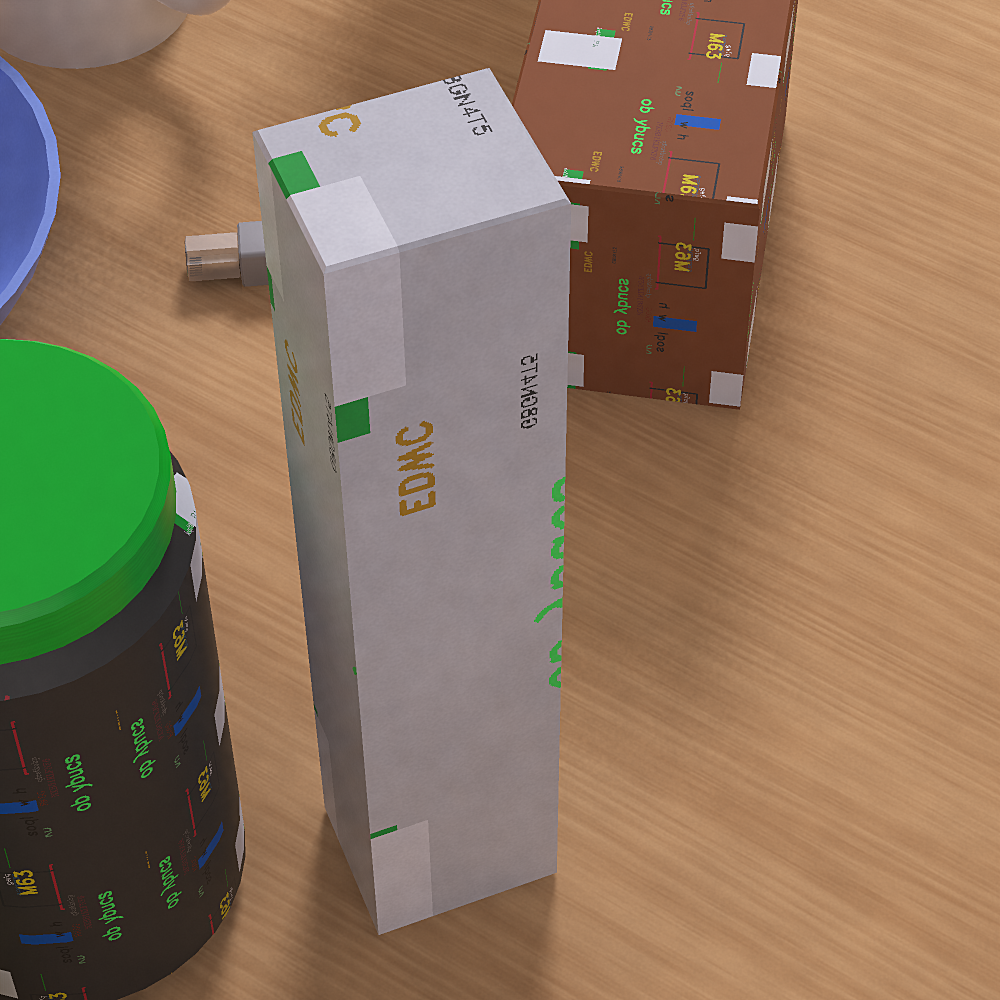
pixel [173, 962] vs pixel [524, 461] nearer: Pixel [524, 461]
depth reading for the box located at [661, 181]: 64.1 centimeters
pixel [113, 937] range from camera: 55.6 centimeters
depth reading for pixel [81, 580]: 47.5 centimeters
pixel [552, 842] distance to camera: 59.0 centimeters
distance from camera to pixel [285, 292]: 46.2 centimeters
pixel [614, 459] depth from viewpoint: 68.4 centimeters
